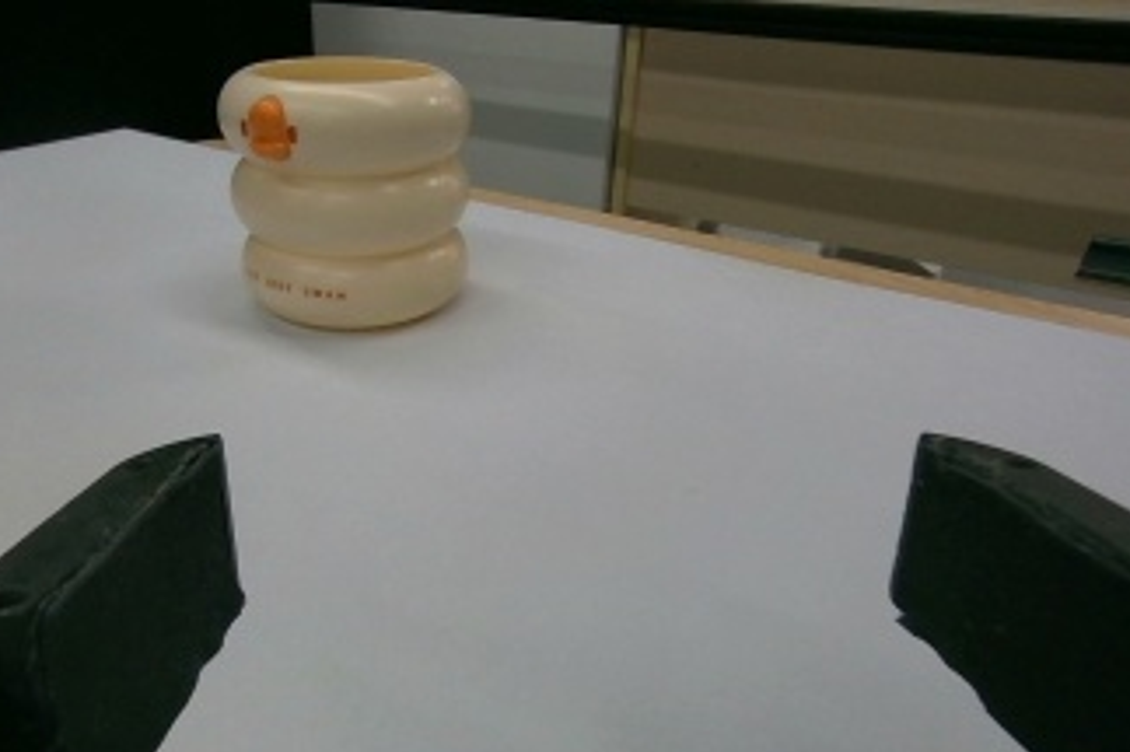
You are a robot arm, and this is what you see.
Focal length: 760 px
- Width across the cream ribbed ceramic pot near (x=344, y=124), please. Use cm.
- 9.6 cm.
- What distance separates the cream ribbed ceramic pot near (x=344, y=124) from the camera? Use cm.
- 27.9 cm.
